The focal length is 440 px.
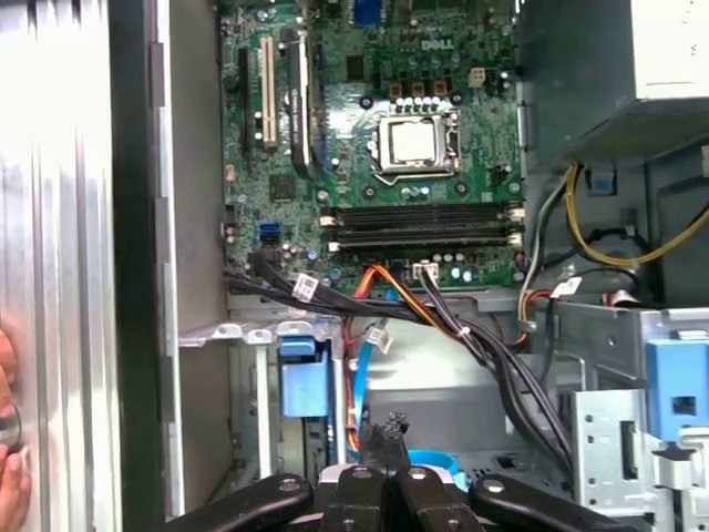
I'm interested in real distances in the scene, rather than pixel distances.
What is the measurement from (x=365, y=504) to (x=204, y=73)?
329 mm

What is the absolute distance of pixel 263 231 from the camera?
356 millimetres

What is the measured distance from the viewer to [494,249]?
1.179ft

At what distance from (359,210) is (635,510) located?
25.6 centimetres

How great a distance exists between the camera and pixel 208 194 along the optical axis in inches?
13.00

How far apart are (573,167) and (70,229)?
430 mm

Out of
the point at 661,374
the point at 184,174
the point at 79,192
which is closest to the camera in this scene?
the point at 661,374

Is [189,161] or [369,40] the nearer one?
[189,161]

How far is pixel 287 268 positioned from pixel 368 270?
7.2 cm

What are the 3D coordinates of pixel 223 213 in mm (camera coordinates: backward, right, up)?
(-355, -107, 47)

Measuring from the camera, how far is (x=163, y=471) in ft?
0.670

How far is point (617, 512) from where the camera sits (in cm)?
20.9

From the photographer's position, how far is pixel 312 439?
22.4 centimetres

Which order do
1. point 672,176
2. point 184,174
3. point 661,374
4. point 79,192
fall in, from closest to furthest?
1. point 661,374
2. point 184,174
3. point 672,176
4. point 79,192

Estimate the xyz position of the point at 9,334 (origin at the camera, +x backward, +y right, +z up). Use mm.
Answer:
(-383, -305, -56)

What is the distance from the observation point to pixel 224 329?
8.72 inches

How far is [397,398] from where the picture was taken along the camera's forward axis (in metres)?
0.374

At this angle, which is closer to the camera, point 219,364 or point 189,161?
point 189,161

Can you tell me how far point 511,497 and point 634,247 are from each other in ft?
1.095

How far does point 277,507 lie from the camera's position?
0.098 meters

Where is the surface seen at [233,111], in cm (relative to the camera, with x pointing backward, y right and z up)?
(-36.6, -10.2, 13.4)

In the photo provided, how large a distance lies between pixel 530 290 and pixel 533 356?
0.055 m

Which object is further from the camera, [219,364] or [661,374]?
[219,364]
